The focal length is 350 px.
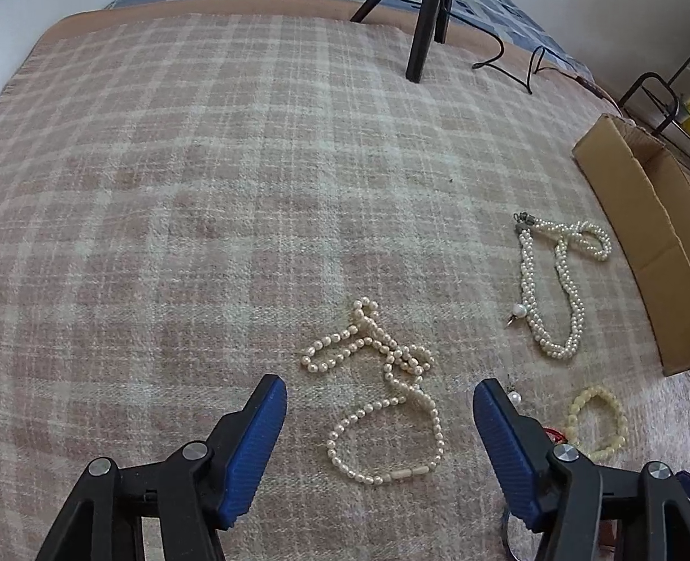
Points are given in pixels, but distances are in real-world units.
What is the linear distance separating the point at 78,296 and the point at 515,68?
21.11 inches

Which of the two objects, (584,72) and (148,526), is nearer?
(148,526)

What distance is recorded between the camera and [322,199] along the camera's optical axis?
0.663ft

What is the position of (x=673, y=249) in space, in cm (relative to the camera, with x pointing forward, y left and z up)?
(18.7, -26.5, 2.9)

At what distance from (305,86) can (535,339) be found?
0.835 ft

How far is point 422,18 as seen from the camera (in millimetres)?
267

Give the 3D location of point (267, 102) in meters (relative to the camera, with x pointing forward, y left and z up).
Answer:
(0.235, 0.061, 0.134)

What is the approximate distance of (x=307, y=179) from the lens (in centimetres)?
20.7

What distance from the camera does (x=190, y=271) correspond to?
16.7cm

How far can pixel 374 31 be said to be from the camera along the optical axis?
33.2 centimetres

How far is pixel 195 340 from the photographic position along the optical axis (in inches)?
6.02

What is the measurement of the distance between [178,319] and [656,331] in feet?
1.169

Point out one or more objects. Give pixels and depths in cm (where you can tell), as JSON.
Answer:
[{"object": "small pearl necklace", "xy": [416, 397]}, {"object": "yellow bead bracelet", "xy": [598, 425]}, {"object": "black tripod", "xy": [428, 10], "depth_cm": 25.9}, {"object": "thick pearl necklace", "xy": [555, 282]}]

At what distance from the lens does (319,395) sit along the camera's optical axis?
0.503 feet

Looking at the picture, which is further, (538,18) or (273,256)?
(538,18)

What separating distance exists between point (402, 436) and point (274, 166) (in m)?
0.170

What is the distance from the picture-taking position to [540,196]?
9.84 inches

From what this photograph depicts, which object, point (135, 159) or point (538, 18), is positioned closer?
point (135, 159)
